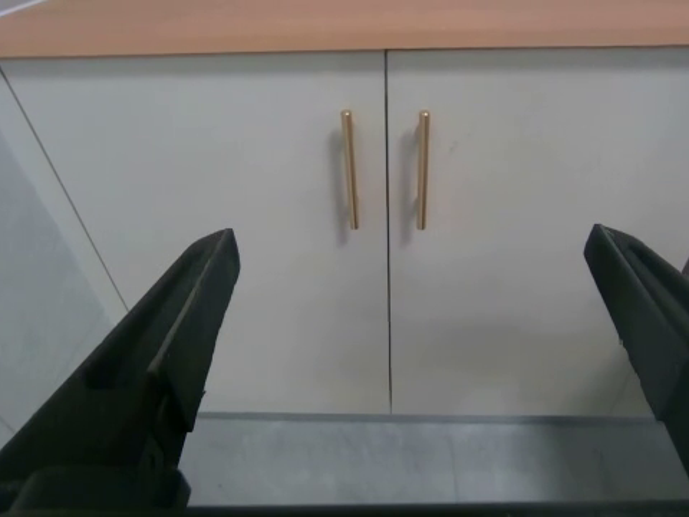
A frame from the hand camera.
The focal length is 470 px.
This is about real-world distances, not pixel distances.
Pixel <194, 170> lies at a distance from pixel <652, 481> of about 96 cm.
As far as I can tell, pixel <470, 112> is 49 cm from the camera.
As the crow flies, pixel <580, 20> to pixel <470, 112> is 15 cm.
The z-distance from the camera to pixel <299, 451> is 94 cm.
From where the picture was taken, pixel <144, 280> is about 69 cm away.
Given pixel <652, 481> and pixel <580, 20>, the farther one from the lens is pixel <652, 481>.
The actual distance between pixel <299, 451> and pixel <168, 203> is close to 58 cm.
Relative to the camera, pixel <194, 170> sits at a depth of 57 cm.
